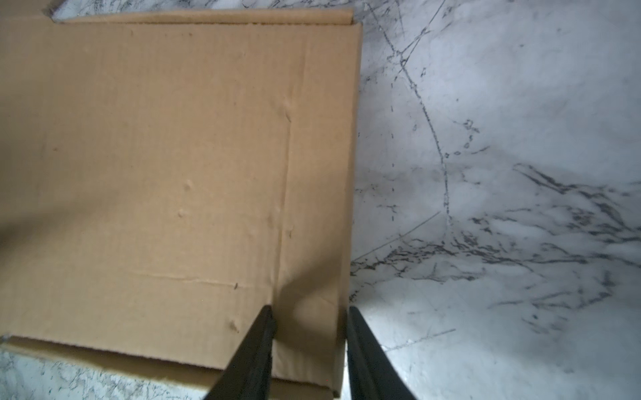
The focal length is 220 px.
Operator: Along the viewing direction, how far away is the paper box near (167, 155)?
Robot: 10.9 cm
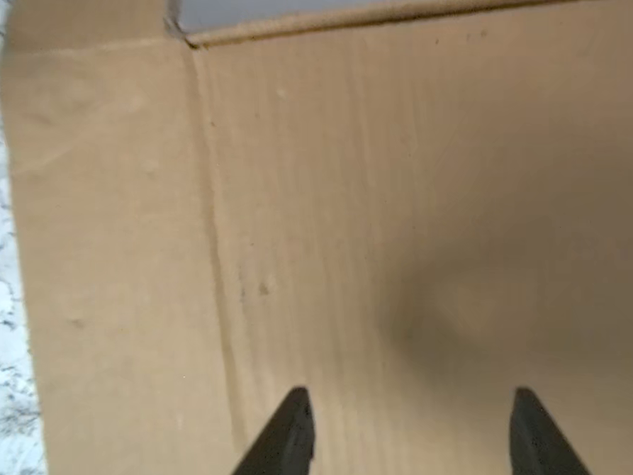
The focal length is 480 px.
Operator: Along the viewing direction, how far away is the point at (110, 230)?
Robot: 13.6 cm
